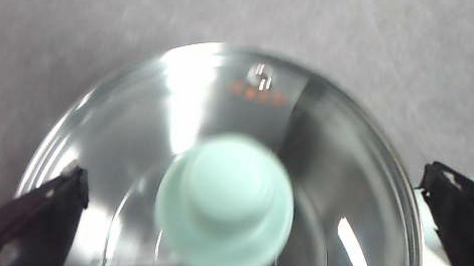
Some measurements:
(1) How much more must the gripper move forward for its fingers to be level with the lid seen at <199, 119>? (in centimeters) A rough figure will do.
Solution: About 10 centimeters
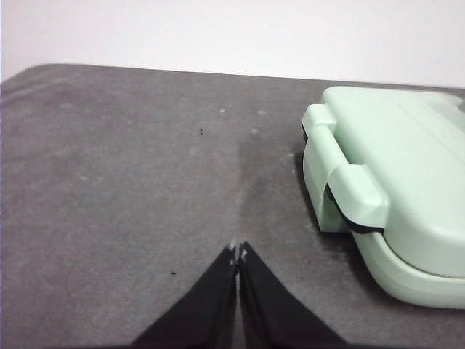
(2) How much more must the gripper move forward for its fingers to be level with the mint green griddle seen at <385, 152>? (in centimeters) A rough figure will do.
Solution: About 14 centimeters
